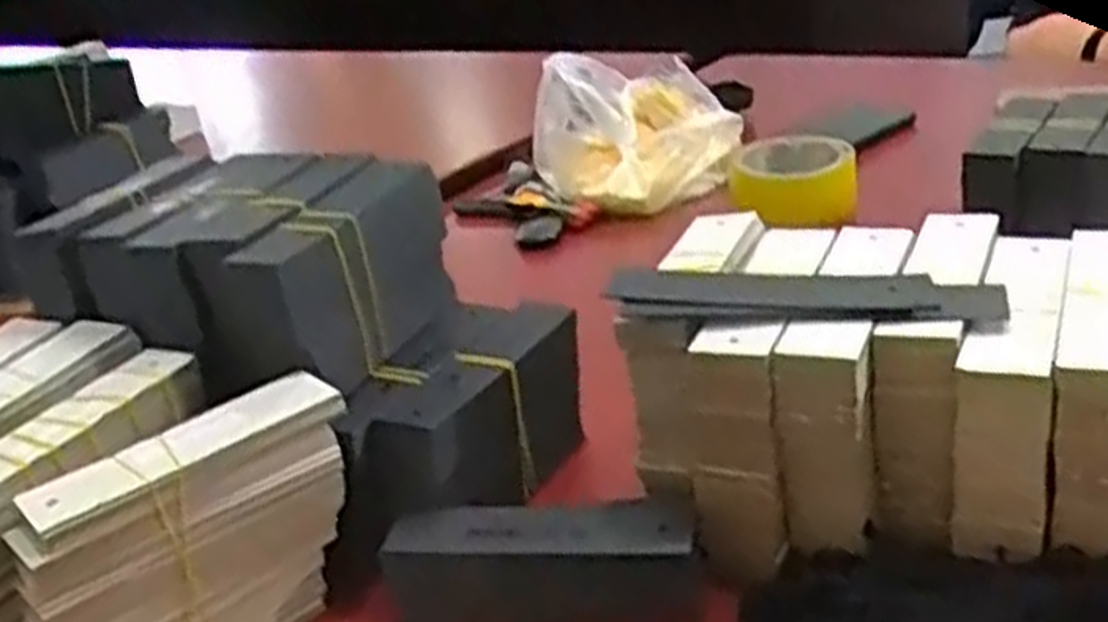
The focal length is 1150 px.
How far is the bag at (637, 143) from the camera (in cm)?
95.6
